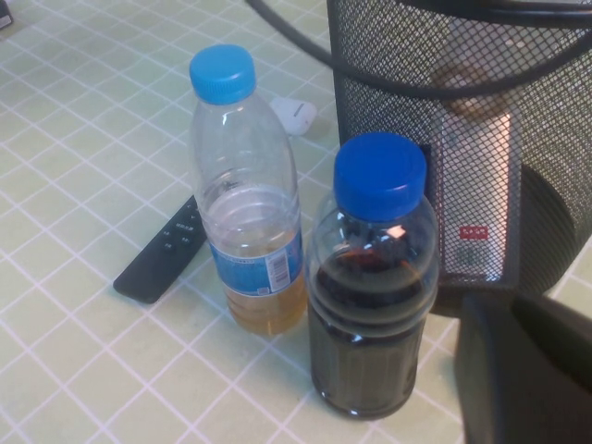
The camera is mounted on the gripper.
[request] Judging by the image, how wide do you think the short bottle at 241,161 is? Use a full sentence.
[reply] The real-world width of the short bottle at 241,161 is close to 0.060 m.
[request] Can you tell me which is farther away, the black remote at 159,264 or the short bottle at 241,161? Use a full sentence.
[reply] Ranking the black remote at 159,264 and the short bottle at 241,161 by depth, the farther comes out as the black remote.
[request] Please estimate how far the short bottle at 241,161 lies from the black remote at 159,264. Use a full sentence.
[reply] From the short bottle at 241,161 to the black remote at 159,264 it is 0.210 m.
